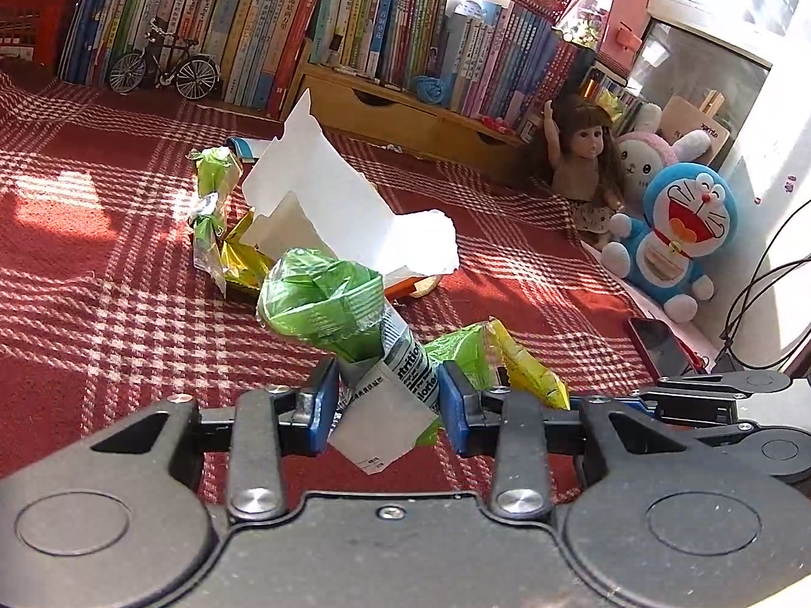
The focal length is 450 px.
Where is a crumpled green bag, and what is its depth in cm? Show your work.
Location: (328, 303)
Opposite edges: (311, 344), (344, 260)
Size in the image = √((344 − 311)² + (344 − 260)²) = 90 px
Actual size ≈ 2.6 cm
Distance from the camera = focal length × actual size / size in the image = 450 × 2.6 / 90 = 13.0 cm
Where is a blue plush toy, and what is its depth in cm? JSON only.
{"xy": [678, 237], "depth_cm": 61.7}
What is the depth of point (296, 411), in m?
0.102
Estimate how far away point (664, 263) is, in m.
0.638
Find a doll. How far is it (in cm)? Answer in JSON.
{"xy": [582, 163], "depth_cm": 73.3}
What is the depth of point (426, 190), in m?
0.614
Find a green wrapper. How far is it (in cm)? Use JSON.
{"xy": [211, 199], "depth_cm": 32.6}
